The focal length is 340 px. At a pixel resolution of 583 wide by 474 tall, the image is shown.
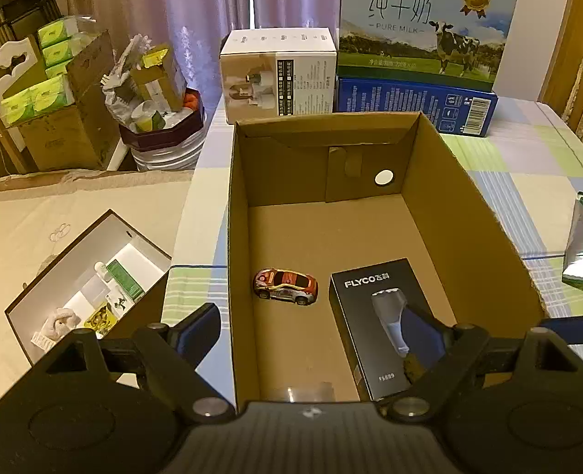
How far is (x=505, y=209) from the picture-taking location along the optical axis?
0.429m

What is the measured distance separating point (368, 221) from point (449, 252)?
0.384 ft

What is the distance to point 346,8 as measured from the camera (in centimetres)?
40.0

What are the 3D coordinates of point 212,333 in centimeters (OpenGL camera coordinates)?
(-3.2, -3.9, -13.2)

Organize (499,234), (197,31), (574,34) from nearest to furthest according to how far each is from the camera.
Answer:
(499,234), (574,34), (197,31)

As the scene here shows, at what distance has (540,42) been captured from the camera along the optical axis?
1.954ft

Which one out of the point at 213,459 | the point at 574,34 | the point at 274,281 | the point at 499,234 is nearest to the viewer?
the point at 213,459

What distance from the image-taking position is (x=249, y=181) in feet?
1.321

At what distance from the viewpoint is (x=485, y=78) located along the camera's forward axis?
0.456 m

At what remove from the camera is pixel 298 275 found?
1.138ft

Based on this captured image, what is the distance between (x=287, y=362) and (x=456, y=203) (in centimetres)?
22.5

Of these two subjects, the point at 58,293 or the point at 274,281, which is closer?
the point at 274,281

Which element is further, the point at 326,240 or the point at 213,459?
the point at 326,240

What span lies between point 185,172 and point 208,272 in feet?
2.004

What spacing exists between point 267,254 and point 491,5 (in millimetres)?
486

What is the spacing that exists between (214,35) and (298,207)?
4.352 ft

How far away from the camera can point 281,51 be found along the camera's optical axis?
0.468 metres

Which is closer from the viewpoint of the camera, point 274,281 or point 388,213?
point 274,281

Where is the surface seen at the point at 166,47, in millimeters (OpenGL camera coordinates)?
(-428, 626, -968)

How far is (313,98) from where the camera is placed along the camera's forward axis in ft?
1.730

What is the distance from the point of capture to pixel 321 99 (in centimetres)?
52.9

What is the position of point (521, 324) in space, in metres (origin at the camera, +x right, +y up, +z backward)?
(0.176, -0.070, -0.215)

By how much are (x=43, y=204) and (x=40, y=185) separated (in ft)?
0.383
